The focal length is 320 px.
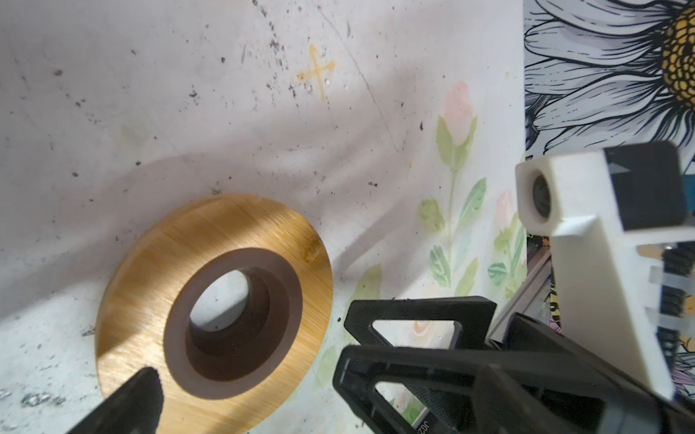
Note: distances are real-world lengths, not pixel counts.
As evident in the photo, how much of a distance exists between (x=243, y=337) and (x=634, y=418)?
139mm

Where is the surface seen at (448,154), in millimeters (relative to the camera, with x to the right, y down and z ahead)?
(79, -48, 264)

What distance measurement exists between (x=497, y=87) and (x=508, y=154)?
0.068m

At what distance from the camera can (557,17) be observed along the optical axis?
0.354 m

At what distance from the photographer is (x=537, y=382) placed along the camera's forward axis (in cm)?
10.6

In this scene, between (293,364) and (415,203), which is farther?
(415,203)

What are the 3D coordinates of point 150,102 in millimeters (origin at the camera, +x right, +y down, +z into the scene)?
(-78, -42, 119)

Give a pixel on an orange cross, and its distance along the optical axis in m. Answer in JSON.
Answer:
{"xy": [318, 70], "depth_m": 0.168}

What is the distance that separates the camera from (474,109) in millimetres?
279

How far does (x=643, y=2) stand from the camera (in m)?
0.309

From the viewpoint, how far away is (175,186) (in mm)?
131

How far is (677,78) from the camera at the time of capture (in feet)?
1.041

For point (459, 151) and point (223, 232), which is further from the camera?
point (459, 151)

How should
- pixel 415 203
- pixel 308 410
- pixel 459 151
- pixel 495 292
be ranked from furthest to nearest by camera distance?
pixel 495 292 → pixel 459 151 → pixel 415 203 → pixel 308 410

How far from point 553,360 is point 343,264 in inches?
4.58

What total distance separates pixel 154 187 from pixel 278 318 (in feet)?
0.252

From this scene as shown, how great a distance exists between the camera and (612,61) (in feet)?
1.119

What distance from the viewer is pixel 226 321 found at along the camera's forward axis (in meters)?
0.157
